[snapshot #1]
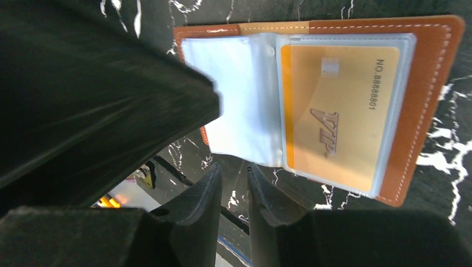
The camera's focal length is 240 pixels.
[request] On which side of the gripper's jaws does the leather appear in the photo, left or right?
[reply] Right
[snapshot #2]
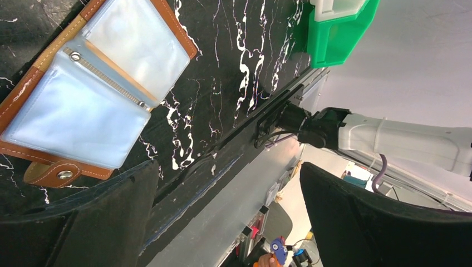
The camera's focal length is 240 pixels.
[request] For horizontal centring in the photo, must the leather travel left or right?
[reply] Right
